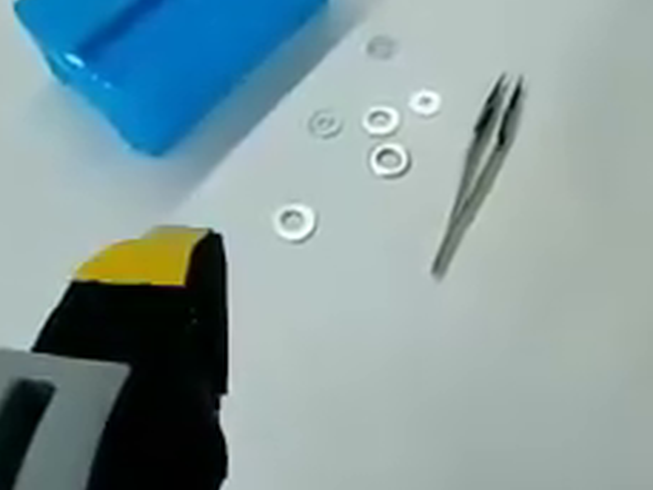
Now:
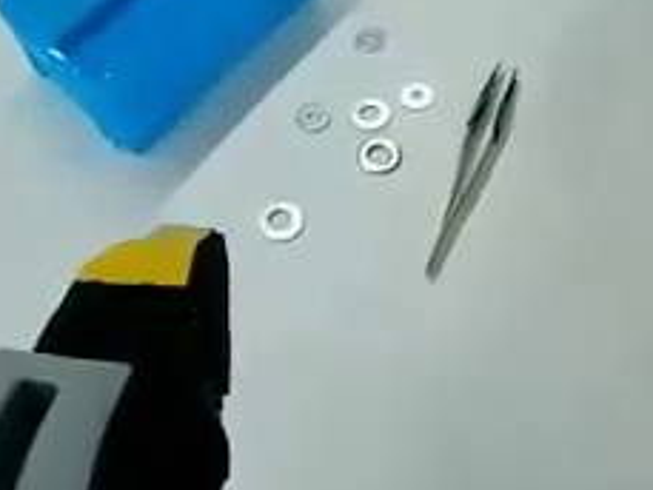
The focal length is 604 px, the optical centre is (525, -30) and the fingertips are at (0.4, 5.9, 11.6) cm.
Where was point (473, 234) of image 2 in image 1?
[478, 237]
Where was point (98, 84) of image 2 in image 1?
[118, 89]
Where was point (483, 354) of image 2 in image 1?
[485, 353]
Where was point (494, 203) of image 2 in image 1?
[499, 207]
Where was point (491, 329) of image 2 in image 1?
[494, 328]
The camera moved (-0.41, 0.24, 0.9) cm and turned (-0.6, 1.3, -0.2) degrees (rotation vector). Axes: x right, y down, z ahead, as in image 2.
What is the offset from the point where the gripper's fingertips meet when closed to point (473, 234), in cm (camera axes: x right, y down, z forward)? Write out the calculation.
Match in image 1: (478, 237)
Lens distortion: too large to triangulate
Depth ≈ 23.6 cm
Right of the camera ≈ -2.2 cm
Down from the camera ≈ 11.1 cm
From the fingertips = (right, down, depth) − fingertips = (-2.2, 11.1, 23.6) − (0.4, 5.9, 11.6) = (-2.6, 5.2, 12.0) cm
Would the fingertips close on that exact spot? no
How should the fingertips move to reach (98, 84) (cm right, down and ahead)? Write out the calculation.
Match in image 1: (118, 89)
Lens distortion: too large to triangulate
Depth ≈ 19.8 cm
Right of the camera ≈ -17.4 cm
Down from the camera ≈ 4.6 cm
From the fingertips = (right, down, depth) − fingertips = (-17.4, 4.6, 19.8) − (0.4, 5.9, 11.6) = (-17.8, -1.3, 8.2) cm
Would the fingertips close on that exact spot? no
